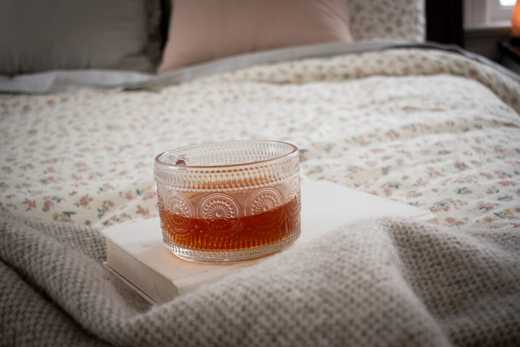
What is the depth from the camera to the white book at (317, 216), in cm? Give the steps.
Edges: (117, 277), (425, 210)
Actual span across the view ≈ 36.7 cm
Span in the image = √((425 - 117)² + (277 - 210)²) = 315 px
Focal length ≈ 450 px
Depth = focal length × actual span / span in the image = 450 × 36.7 / 315 = 52.4 cm
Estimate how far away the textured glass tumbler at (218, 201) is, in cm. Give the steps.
Edges: (157, 202), (301, 202)
Actual span across the view ≈ 15.0 cm
Span in the image = 301 - 157 = 144 px
Depth = focal length × actual span / span in the image = 450 × 15.0 / 144 = 46.9 cm
